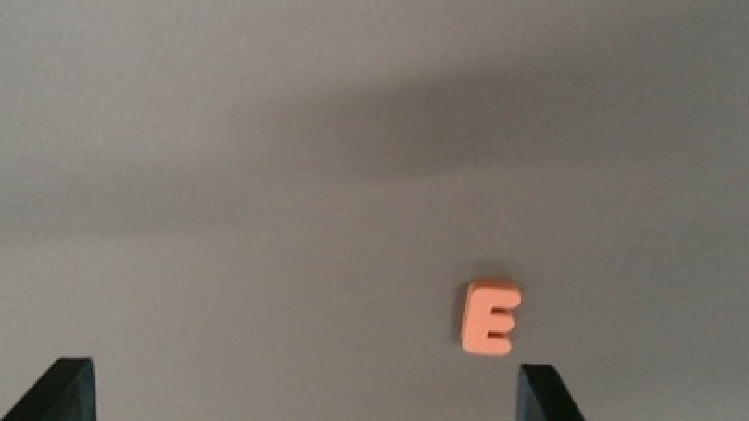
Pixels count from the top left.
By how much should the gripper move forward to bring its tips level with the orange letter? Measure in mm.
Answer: 130
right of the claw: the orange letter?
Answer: Yes
